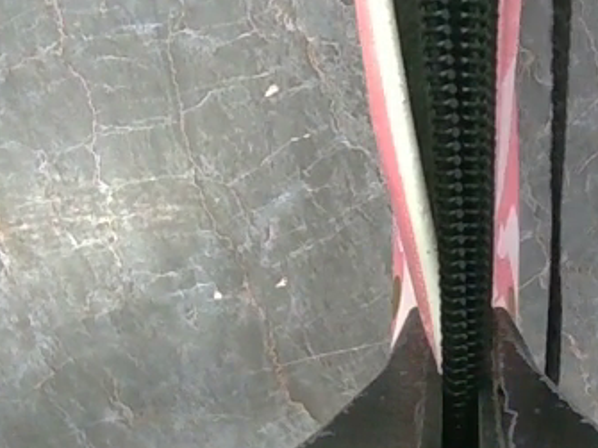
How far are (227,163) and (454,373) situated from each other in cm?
20.4

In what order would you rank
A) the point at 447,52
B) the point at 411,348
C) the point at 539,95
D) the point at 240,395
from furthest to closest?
1. the point at 240,395
2. the point at 539,95
3. the point at 411,348
4. the point at 447,52

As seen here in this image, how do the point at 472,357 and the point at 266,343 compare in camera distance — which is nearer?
the point at 472,357

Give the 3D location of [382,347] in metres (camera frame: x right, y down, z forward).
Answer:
(0.035, 0.050, 0.311)

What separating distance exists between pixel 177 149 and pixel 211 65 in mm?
33

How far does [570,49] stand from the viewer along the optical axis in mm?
288

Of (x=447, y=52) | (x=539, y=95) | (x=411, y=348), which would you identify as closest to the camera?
(x=447, y=52)

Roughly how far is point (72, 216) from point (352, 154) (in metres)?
0.10

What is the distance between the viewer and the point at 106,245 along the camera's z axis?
11.90 inches

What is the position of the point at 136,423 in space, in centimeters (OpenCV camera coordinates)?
(-6.0, 7.7, 31.6)

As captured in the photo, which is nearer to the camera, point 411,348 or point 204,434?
point 411,348

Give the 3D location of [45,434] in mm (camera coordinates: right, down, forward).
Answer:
(-92, 79, 316)

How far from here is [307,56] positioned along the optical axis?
0.948 ft

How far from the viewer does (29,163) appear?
296 millimetres

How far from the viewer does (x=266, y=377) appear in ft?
1.03

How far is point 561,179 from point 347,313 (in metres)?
0.10

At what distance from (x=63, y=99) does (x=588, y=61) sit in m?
0.19

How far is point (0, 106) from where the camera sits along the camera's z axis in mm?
292

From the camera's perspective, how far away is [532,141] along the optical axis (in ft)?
0.97

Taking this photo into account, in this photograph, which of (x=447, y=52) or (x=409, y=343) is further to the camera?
(x=409, y=343)

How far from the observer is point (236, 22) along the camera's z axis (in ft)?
0.94

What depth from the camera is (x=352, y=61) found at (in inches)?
11.37

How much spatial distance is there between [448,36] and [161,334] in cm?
23.6
